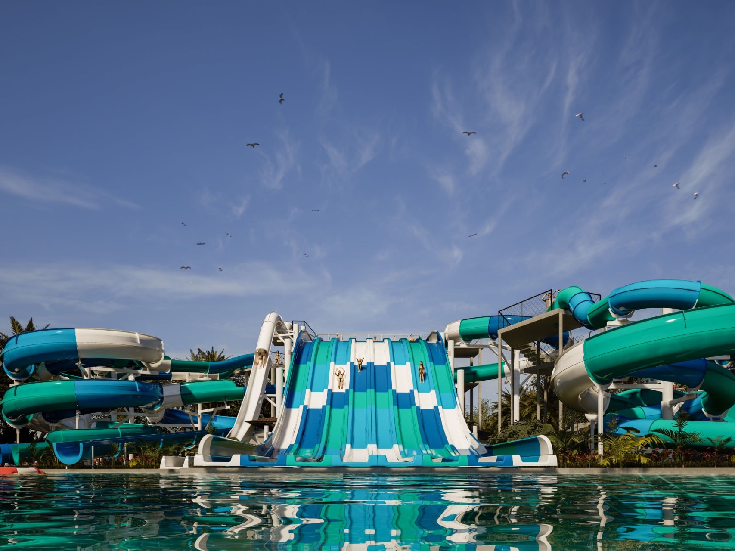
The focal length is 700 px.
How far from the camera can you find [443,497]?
9.88 meters

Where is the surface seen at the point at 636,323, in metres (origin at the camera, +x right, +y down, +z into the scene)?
(7.42, 1.33, 19.14)

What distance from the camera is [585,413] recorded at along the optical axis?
25240 mm

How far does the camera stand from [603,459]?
61.7ft

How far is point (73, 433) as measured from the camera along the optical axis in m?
26.6

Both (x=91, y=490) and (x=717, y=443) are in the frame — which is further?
(x=717, y=443)

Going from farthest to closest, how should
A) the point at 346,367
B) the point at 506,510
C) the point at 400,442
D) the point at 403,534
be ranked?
the point at 346,367 > the point at 400,442 > the point at 506,510 > the point at 403,534

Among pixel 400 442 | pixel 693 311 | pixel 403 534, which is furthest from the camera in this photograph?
pixel 400 442

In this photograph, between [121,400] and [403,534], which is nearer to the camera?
[403,534]

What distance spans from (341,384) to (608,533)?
2479 centimetres

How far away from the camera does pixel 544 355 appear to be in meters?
34.0

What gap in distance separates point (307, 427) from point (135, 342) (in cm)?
758

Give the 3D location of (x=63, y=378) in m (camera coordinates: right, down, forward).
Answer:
(-14.55, 4.92, 33.82)

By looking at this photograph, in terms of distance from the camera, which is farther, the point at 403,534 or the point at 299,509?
the point at 299,509

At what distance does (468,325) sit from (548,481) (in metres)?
20.2

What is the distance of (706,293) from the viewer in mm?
21412

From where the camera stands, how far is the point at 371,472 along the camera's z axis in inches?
695

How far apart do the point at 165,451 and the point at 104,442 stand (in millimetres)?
3240

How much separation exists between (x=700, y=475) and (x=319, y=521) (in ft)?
41.7

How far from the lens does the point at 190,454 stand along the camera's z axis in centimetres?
2234

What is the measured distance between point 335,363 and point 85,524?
1013 inches

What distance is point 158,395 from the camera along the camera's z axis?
94.8 ft

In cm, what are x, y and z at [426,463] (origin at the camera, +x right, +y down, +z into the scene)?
(168, 532, 1973)
